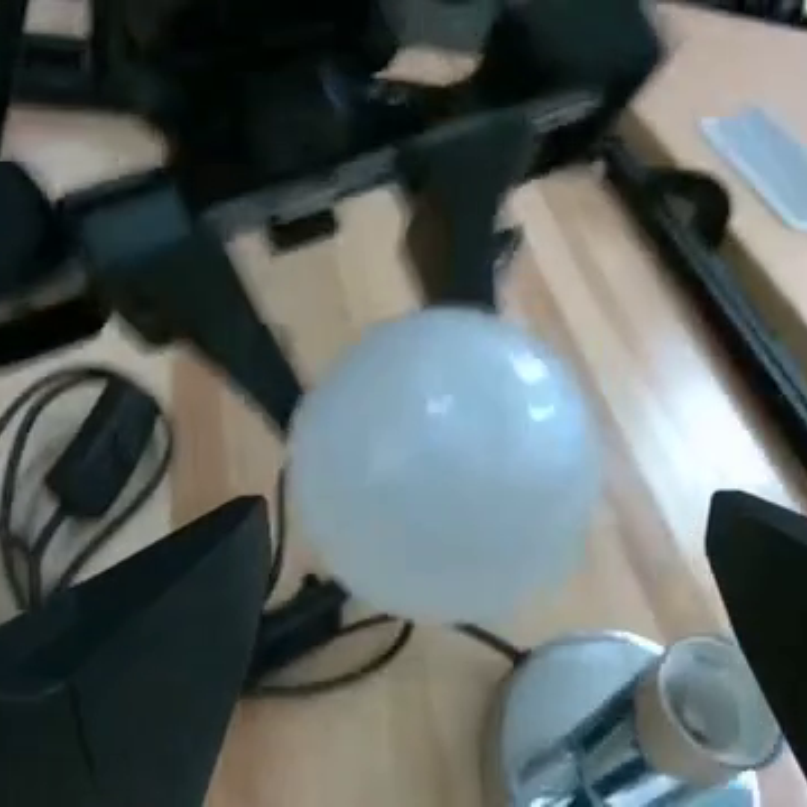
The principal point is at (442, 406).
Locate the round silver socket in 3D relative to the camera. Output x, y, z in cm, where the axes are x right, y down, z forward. (5.9, 9.8, 23.2)
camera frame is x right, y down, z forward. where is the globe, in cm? (0.1, 1.0, 12.5)
